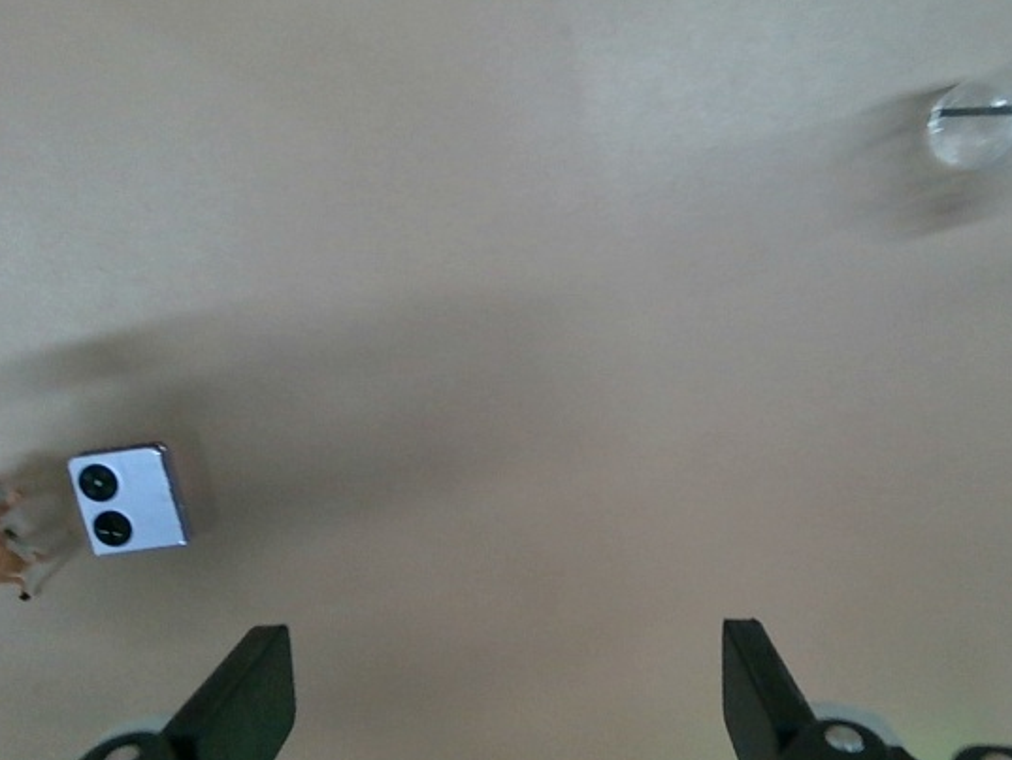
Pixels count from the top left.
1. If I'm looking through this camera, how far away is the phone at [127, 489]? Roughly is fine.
0.57 m
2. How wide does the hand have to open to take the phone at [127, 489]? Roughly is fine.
0.08 m
